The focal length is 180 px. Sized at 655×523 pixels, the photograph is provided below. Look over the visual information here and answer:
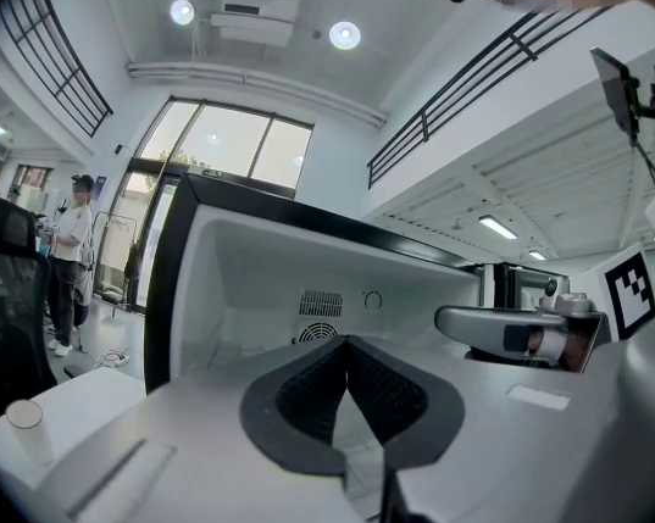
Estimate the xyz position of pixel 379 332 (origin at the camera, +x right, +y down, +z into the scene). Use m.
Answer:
(0.120, 0.166, 0.406)

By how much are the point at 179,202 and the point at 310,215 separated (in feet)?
0.320

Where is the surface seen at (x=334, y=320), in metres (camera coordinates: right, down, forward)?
(0.014, 0.119, 0.367)

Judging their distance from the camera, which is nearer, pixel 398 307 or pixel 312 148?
pixel 398 307

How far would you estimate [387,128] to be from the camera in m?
2.922

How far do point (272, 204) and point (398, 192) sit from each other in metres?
2.335

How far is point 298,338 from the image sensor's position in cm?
33.3

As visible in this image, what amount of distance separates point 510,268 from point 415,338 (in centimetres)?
21.7

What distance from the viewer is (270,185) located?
3029 mm

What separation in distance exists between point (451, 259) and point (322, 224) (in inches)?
7.12

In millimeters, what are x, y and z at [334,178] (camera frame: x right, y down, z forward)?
(114, -1451, 3035)

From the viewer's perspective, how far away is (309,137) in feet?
10.727

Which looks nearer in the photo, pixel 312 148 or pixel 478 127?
pixel 478 127

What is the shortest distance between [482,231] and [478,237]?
35.9cm

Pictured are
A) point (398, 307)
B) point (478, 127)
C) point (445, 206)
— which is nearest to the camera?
point (398, 307)

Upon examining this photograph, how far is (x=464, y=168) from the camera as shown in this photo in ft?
4.498

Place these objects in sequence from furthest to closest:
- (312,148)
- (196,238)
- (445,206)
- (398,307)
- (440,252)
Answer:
(312,148) > (445,206) > (398,307) > (440,252) > (196,238)

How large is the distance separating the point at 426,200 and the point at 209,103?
4.662 metres

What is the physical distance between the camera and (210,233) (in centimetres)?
12.8

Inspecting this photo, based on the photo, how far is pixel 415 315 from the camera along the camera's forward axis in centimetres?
34.7

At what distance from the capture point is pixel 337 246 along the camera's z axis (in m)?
0.153

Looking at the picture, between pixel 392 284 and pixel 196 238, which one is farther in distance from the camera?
pixel 392 284

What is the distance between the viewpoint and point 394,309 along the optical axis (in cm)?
40.2
